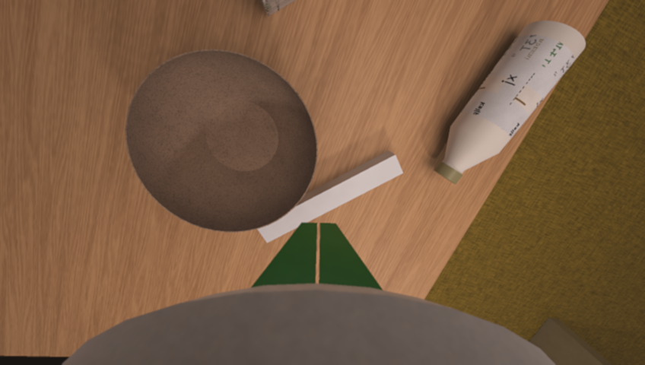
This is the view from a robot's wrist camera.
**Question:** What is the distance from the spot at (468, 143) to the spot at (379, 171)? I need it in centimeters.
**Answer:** Roughly 9.9 centimeters

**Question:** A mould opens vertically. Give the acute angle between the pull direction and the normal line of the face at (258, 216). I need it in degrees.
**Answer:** Roughly 75°

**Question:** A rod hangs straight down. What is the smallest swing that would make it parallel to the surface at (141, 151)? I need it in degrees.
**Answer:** Roughly 12°

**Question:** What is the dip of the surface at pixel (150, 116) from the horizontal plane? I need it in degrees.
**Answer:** Roughly 70°

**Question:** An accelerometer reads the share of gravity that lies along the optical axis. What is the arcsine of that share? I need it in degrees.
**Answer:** Roughly 70°

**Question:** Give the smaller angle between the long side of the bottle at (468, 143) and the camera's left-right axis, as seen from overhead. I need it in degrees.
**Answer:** Roughly 58°

